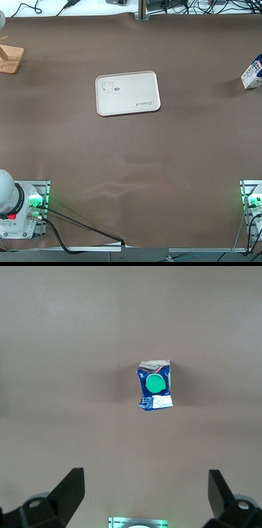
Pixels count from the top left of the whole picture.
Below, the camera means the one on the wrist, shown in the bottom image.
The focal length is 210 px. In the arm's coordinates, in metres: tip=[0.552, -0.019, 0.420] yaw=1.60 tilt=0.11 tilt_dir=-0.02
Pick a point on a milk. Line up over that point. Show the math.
Milk: at (154, 386)
Going straight down, the gripper lands at: (155, 402)
Gap right in the picture ≈ -0.001 m
Gap up in the picture ≈ 0.030 m
Picture right, in the arm's axes = (cos(yaw), sin(yaw)) = (cos(1.60), sin(1.60)) = (-0.029, 1.000)
Picture up, in the arm's axes = (-sin(yaw), cos(yaw)) = (-1.000, -0.029)
Move = gap right · picture right + gap up · picture up = -0.001 · (-0.029, 1.000) + 0.030 · (-1.000, -0.029) = (-0.030, -0.002) m
Goal = tip + move = (0.552, -0.019) + (-0.030, -0.002) = (0.522, -0.021) m
Length of the move = √((-0.030)² + (-0.002)²) = 0.030 m
Lined up to begin with (within 0.02 m)? 0.030 ≥ 0.02, so no
